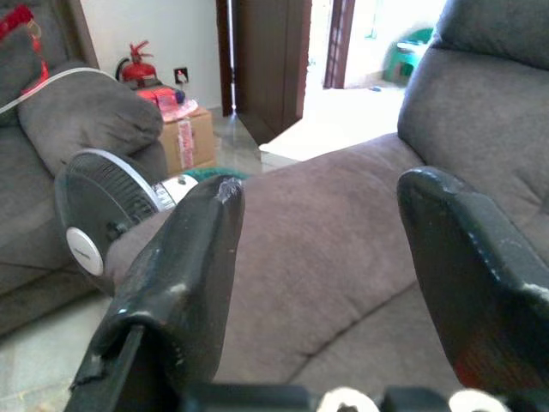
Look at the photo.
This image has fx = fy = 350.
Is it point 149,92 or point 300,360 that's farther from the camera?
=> point 149,92
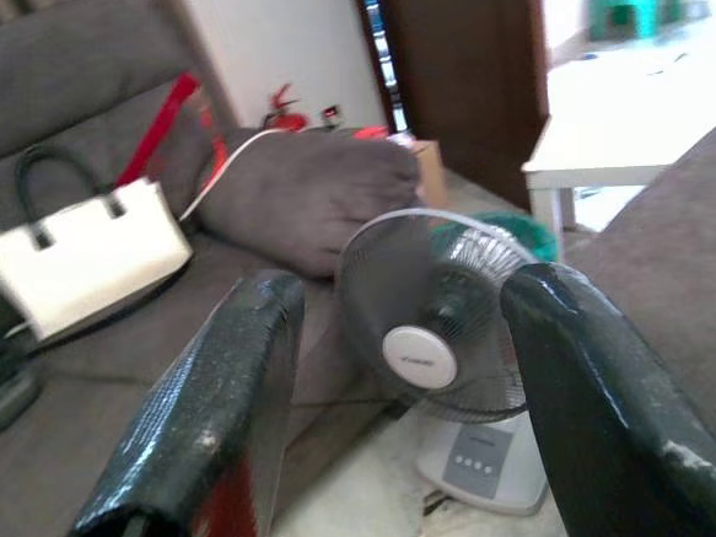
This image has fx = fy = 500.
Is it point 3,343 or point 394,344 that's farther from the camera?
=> point 3,343
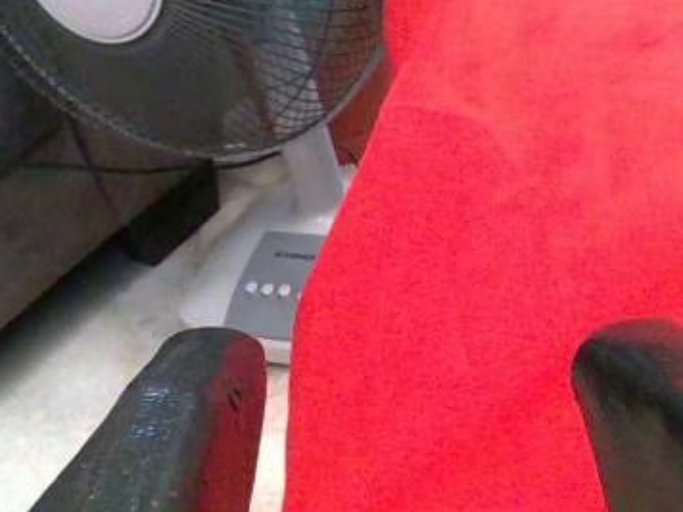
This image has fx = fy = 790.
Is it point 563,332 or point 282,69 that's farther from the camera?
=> point 282,69
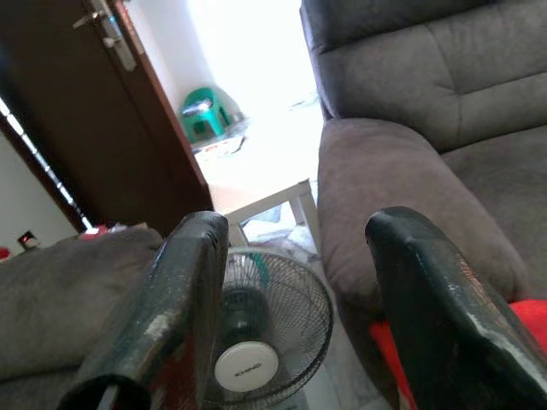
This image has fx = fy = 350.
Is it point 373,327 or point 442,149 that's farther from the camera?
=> point 442,149
